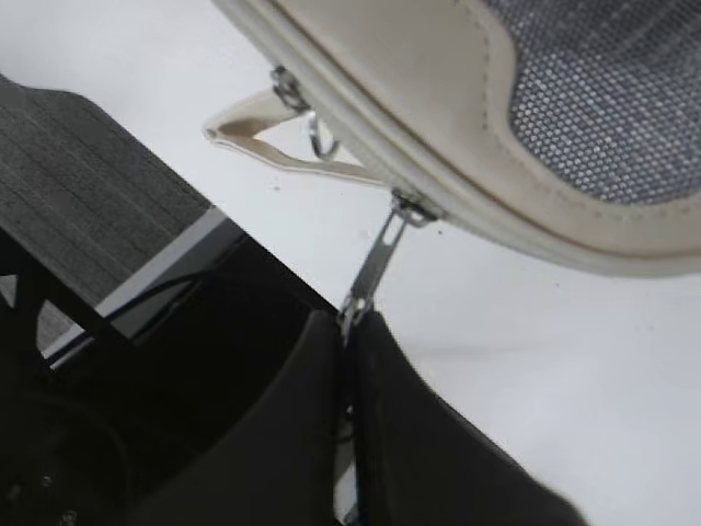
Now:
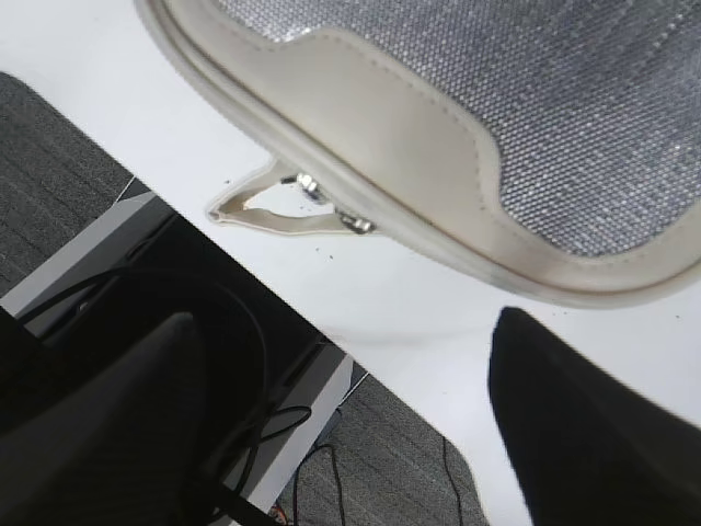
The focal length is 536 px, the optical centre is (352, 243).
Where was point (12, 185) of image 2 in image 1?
[122, 195]
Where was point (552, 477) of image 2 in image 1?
on the gripper
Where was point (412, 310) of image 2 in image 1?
[473, 320]
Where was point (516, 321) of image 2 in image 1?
on the gripper
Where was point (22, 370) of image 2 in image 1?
[113, 368]
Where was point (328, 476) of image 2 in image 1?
hidden
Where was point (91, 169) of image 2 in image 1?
hidden
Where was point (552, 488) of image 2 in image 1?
on the gripper
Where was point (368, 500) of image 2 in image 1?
hidden
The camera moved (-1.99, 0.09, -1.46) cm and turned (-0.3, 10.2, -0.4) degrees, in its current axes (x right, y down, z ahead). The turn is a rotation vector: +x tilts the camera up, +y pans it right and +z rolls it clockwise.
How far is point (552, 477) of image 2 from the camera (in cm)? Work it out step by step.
In image 1: it moves with the camera, so can't triangulate
Estimated depth ≈ 9.2 cm
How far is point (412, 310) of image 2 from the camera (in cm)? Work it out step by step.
In image 1: (473, 320)
Lens distortion: small
Corrected for the turn = (473, 320) rotated by (0.3, -10.2, 0.4) degrees = (375, 316)
Parallax in x = 375 - 412 = -37 px
Pixels from centre = 375 - 352 = 23 px
Depth = (focal length · move right - pixels from centre · move ahead) / parallax = (536 · (-1.99) - 23 · (-1.46)) / (-37) = (-1066.64 - (-33.58)) / (-37) = -1033.06 / (-37) = 27.9 cm
